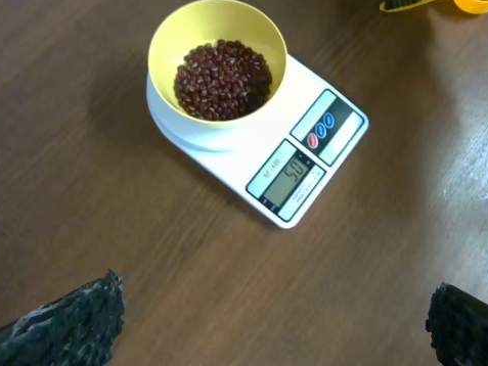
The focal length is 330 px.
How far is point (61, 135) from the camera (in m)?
0.347
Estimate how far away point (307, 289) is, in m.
0.332
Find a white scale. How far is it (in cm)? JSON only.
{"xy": [275, 157], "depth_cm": 33.6}
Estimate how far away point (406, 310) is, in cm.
33.6
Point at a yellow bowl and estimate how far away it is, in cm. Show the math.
Position in the image: (210, 19)
Edge pixels: (157, 30), (277, 90)
Size in the image = sqrt((277 - 157)^2 + (90 - 30)^2) = 134 px
Physical size: about 11.7 cm
Distance = focal length * physical size / size in the image = 330 * 11.7 / 134 = 28.8 cm
